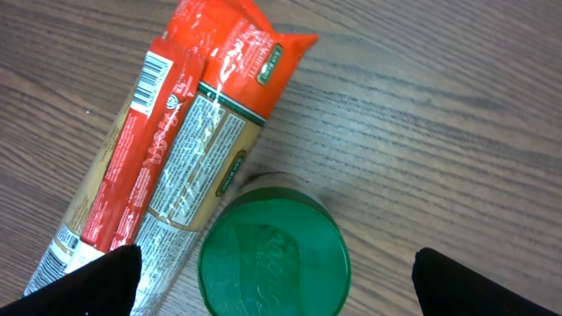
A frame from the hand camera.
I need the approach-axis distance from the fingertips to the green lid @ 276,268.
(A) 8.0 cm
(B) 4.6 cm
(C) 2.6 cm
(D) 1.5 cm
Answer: D
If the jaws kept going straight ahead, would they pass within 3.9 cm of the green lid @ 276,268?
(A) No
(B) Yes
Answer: B
